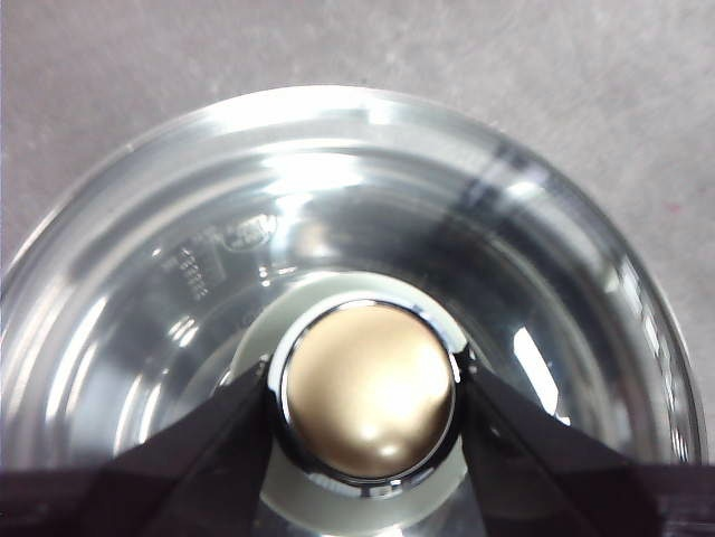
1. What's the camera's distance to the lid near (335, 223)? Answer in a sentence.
The lid near (335, 223) appears at a camera distance of 212 millimetres.
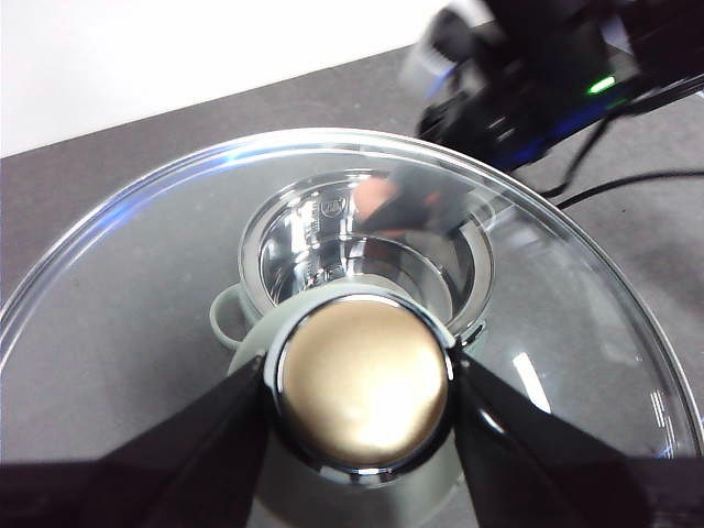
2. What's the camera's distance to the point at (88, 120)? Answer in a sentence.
The point at (88, 120) appears at a camera distance of 751 millimetres.
